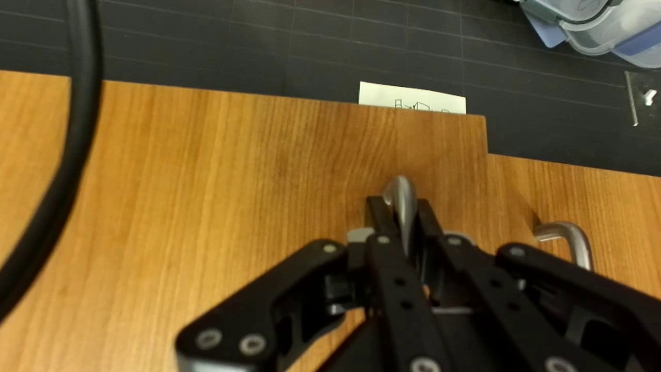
I want to know how far the spot at pixel (250, 295) is from the spot at pixel (633, 50).
A) 2384 mm
B) 641 mm
C) 1237 mm
D) 333 mm
Answer: B) 641 mm
Quick one: depth of the spot at pixel (196, 342)?
A) 256 mm
B) 82 mm
C) 145 mm
Answer: B) 82 mm
Work out how far the spot at pixel (578, 229) is from the camera's viewpoint.
A) 211 mm
B) 125 mm
Answer: A) 211 mm
